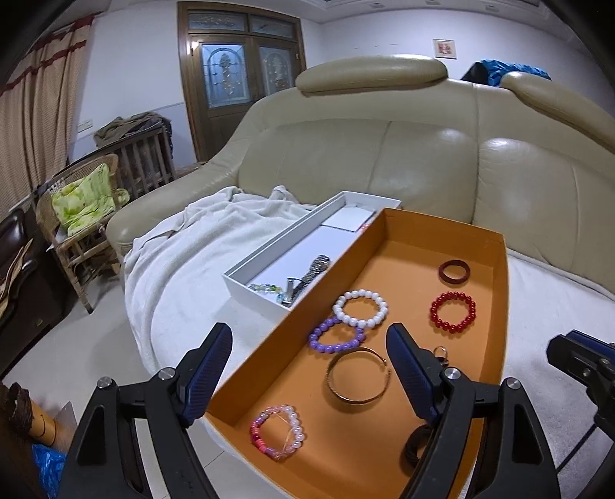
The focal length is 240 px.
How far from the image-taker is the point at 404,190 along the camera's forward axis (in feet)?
1.493

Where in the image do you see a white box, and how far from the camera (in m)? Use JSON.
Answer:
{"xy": [265, 265], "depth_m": 0.370}

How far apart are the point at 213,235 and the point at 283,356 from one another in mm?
337

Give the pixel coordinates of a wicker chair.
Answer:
(49, 215)

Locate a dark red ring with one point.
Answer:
(454, 271)

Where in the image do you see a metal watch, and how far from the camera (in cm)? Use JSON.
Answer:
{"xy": [315, 267], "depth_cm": 34.5}

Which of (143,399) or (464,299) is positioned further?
(464,299)

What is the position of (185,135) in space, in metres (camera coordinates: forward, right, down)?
(2.125, -1.385, -1.451)

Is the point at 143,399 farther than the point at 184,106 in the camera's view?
No

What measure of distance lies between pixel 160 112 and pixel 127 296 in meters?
2.456

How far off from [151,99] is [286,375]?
2779mm

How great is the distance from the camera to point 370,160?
499 mm

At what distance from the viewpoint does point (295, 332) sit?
0.232 meters

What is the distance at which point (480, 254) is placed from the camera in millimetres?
288

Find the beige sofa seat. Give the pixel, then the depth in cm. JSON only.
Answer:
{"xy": [384, 161], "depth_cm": 48.2}

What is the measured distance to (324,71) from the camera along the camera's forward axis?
0.593m

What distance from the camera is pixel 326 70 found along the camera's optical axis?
1.934ft

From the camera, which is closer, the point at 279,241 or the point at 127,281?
the point at 279,241

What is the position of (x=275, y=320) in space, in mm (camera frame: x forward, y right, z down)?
(278, -38, 69)

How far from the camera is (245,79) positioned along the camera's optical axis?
7.969 feet

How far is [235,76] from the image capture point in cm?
229.5

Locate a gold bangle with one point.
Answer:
(358,380)

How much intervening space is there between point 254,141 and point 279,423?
2.750ft
